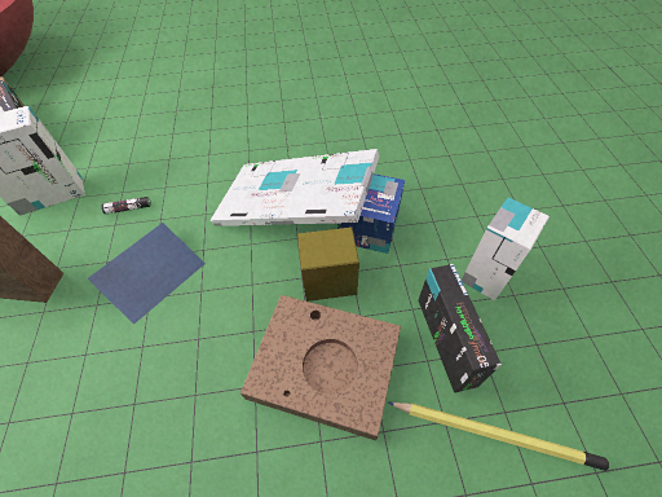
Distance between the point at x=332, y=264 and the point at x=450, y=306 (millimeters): 88 mm
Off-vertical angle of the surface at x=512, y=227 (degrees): 90°
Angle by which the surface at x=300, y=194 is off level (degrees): 21°
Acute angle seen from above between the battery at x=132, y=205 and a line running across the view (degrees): 13°
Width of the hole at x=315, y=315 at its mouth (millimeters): 9 mm
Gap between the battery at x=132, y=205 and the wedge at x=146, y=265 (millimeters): 44 mm
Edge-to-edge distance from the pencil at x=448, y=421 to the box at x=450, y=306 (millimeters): 16 mm
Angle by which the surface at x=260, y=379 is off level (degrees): 0°
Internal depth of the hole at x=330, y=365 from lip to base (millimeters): 8 mm
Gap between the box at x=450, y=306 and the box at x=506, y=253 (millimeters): 25 mm
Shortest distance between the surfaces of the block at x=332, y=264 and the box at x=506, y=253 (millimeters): 91 mm
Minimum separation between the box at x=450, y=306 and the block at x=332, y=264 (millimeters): 51 mm
